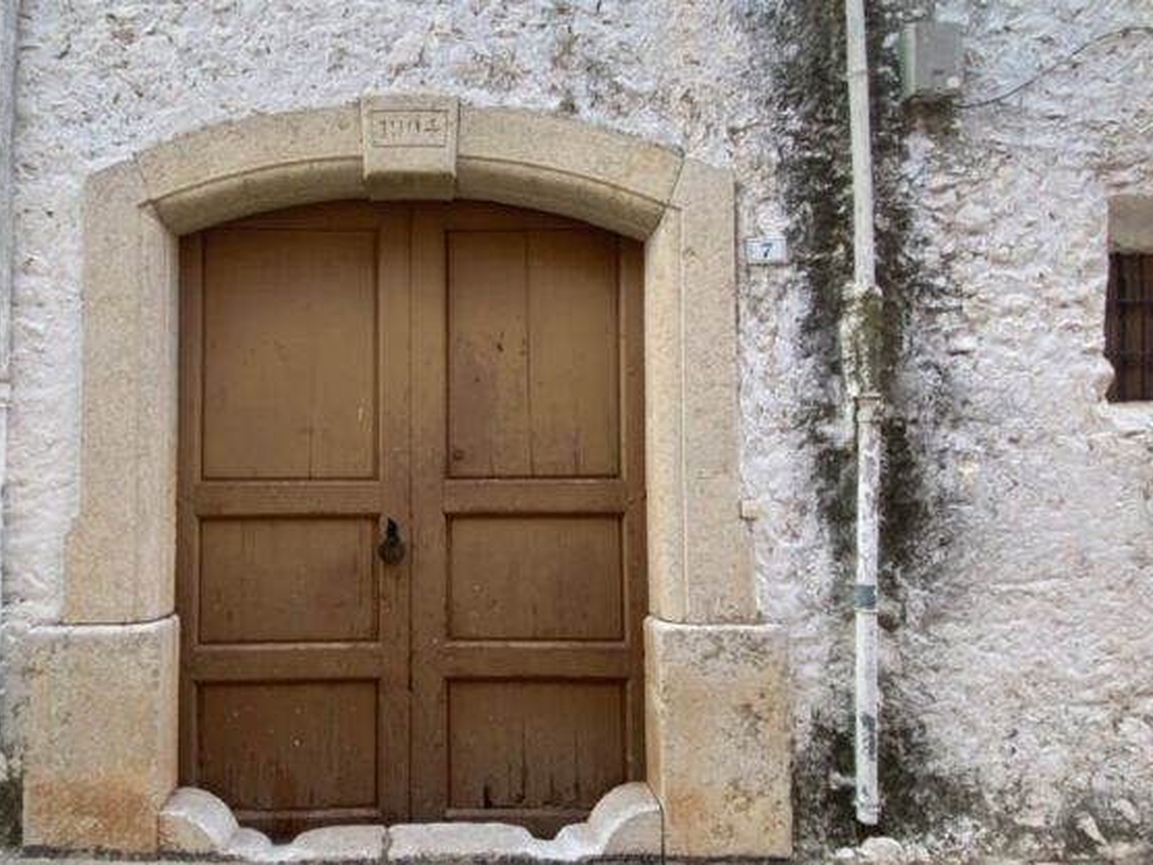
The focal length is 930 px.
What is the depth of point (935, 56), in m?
3.076
